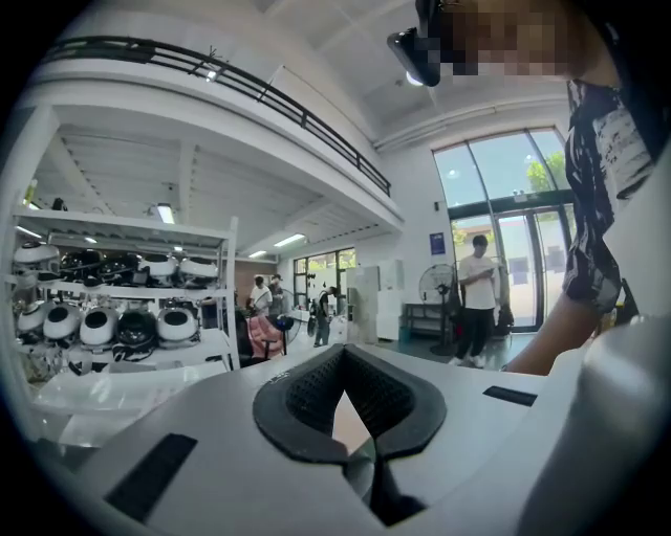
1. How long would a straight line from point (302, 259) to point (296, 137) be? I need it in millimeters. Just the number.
4667
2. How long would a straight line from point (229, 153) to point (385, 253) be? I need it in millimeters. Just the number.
3611
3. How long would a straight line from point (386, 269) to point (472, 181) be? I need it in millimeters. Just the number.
2975
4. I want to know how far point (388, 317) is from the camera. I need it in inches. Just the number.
125.9
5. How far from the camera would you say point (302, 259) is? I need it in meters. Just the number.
5.799
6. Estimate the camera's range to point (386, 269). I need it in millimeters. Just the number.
3567
